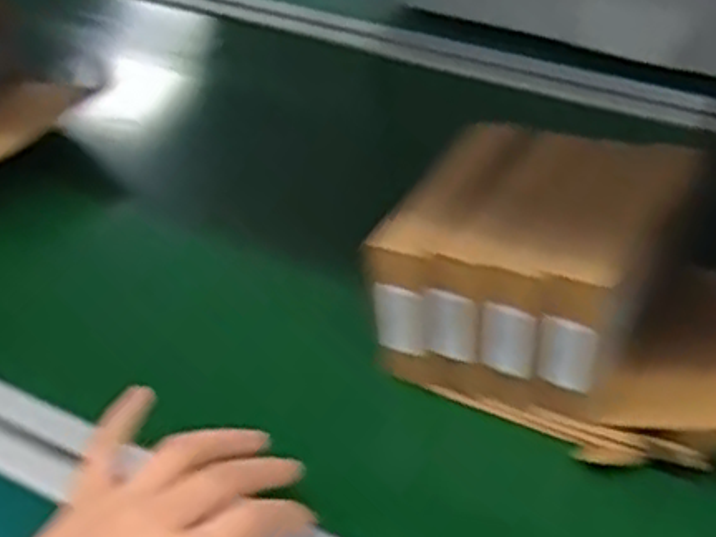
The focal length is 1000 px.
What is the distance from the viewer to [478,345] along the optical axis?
0.461m

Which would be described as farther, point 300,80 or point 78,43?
point 300,80

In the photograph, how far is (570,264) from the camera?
1.384 feet

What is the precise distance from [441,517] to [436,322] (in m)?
0.116

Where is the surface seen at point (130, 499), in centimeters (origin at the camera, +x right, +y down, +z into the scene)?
(-8.2, 8.4, 36.5)

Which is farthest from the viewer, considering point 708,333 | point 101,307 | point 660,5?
point 101,307

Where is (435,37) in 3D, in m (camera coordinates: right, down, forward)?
(0.062, -0.184, 0.796)

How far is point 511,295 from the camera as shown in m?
0.437

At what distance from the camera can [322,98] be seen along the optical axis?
1.645 m

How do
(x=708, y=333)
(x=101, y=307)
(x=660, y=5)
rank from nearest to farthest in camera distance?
(x=708, y=333), (x=660, y=5), (x=101, y=307)

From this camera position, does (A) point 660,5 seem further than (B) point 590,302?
Yes

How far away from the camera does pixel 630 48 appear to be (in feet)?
2.271

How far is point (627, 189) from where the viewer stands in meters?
0.452

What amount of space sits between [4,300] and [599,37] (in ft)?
1.967

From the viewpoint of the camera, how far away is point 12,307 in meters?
0.987

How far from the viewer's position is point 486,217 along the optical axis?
1.500ft

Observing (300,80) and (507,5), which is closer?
(507,5)

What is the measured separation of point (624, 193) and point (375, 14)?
1.223 ft

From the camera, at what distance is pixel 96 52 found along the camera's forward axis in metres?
1.511

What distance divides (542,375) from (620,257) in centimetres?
6.4

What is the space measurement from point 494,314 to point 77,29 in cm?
112.4

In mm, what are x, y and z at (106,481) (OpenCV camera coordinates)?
(-92, 78, 370)

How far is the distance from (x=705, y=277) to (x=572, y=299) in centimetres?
11.8
